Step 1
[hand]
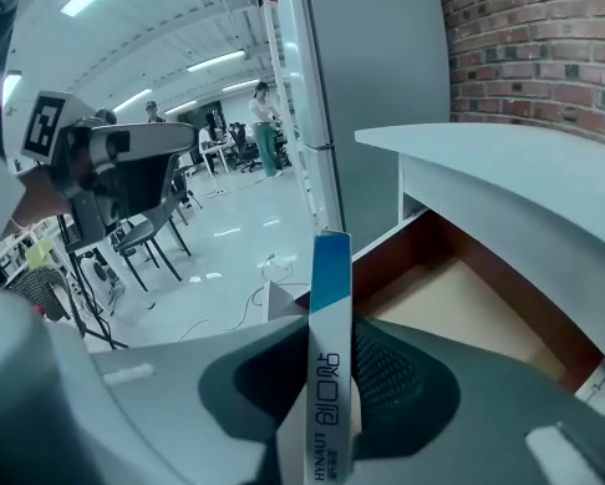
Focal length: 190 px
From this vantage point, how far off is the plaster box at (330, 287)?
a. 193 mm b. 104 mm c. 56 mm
b.
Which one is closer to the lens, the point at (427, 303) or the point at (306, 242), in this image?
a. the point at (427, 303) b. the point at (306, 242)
a.
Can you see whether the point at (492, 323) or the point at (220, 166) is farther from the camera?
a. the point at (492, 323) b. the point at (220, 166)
b.
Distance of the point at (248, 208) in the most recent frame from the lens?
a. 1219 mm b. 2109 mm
b.
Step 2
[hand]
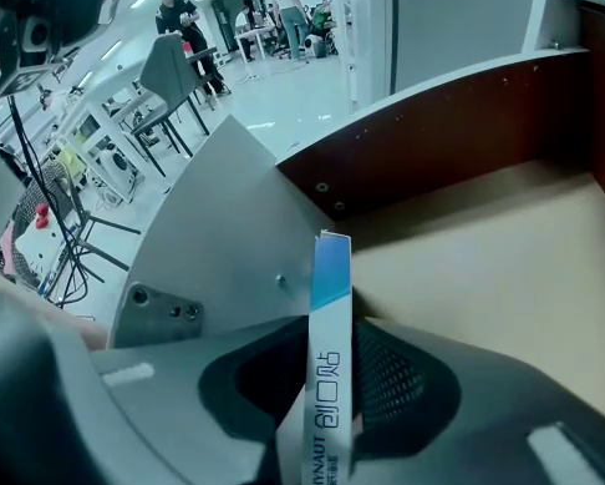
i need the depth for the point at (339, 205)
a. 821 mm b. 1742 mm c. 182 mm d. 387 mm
c.
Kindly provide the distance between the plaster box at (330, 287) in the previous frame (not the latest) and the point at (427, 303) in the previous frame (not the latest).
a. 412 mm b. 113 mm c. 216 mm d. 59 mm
c.
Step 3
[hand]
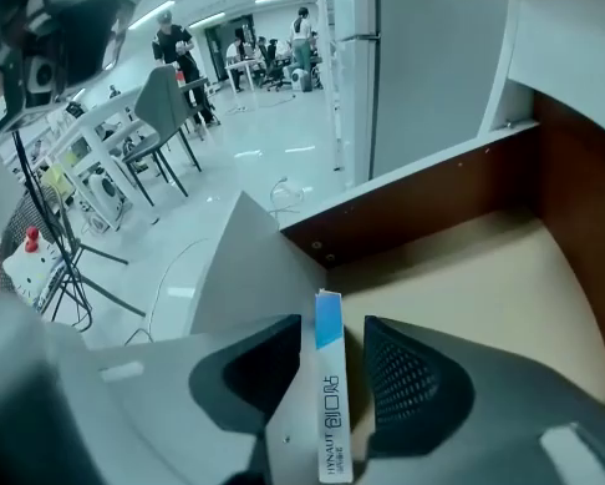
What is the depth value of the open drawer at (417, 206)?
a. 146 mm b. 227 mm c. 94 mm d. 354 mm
a.
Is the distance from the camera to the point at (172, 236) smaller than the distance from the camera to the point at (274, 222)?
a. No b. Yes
a.
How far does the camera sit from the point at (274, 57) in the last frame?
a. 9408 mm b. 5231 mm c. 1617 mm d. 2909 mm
d.
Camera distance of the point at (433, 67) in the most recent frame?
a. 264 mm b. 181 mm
a.
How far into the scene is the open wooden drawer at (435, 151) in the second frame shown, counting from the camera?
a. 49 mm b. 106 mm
b.
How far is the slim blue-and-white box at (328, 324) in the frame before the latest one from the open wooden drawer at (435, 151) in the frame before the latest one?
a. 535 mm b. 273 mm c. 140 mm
c.
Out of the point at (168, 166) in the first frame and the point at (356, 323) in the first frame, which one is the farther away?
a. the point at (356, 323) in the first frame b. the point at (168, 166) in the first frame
b.
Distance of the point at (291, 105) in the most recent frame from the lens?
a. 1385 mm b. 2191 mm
b.
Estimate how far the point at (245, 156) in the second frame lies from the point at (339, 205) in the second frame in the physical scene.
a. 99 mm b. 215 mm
a.
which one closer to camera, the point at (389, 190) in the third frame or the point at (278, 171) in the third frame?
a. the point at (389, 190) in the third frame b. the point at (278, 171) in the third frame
a.
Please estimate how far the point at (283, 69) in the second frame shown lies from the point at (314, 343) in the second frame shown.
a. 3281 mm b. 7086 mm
a.
